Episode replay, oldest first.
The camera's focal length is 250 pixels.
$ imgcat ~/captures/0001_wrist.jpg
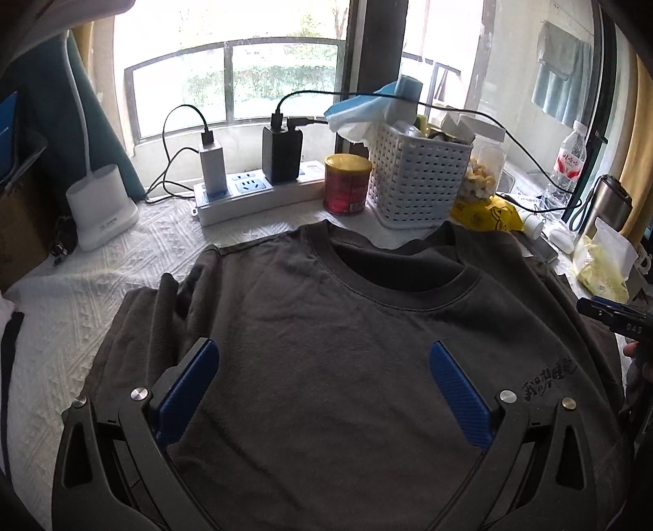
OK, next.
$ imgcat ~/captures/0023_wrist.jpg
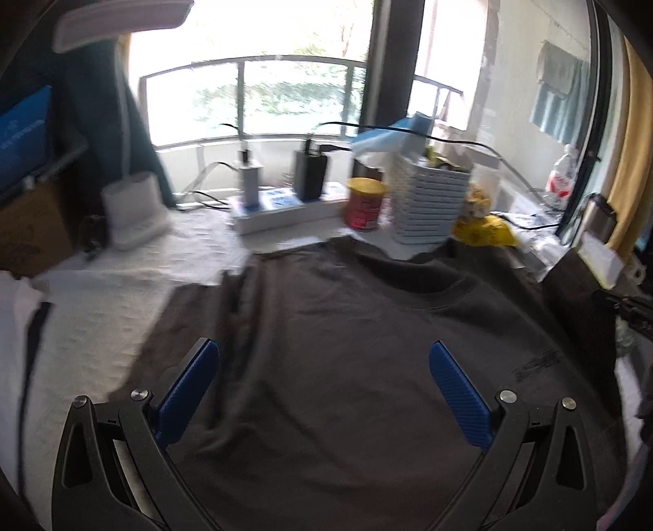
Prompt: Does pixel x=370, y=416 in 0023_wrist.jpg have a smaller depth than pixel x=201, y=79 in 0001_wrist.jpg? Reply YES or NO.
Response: YES

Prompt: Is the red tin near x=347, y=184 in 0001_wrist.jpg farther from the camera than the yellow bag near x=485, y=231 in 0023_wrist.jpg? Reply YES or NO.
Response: NO

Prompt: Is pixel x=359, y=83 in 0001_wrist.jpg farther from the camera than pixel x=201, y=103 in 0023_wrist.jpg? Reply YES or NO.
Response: NO

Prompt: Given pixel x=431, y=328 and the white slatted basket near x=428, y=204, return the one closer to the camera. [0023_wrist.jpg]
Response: pixel x=431, y=328

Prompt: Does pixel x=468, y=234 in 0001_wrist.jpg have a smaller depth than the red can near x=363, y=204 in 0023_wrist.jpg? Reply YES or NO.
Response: YES

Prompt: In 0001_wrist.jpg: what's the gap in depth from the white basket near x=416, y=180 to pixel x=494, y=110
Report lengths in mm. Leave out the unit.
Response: 1114

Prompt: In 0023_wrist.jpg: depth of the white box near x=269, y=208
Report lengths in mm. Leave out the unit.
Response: 319

